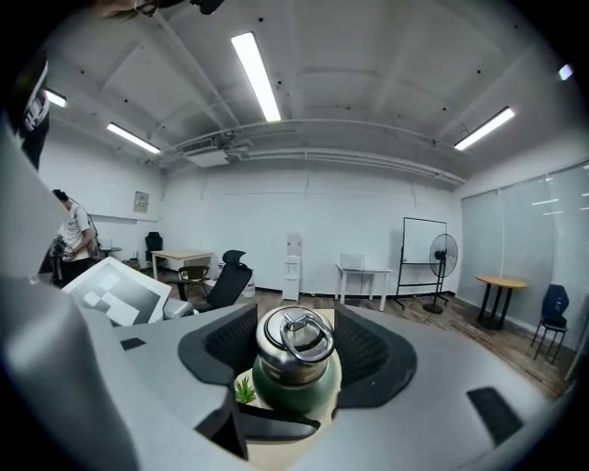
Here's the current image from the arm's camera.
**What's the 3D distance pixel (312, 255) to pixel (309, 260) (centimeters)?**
12.0 centimeters

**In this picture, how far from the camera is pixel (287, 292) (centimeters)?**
246.8 centimeters

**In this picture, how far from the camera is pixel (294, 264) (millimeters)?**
2464 millimeters

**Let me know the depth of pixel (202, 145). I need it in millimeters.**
2078 millimeters

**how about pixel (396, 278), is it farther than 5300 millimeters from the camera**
No

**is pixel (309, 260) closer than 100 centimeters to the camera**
No

